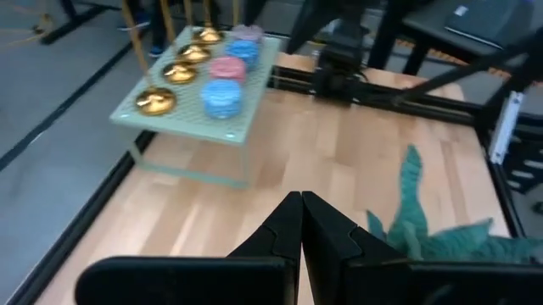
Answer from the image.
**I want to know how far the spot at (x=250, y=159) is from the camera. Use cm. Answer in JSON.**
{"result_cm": 56.3}

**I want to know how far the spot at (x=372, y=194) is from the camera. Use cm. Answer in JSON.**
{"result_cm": 52.6}

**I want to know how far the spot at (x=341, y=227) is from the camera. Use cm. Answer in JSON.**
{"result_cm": 7.3}

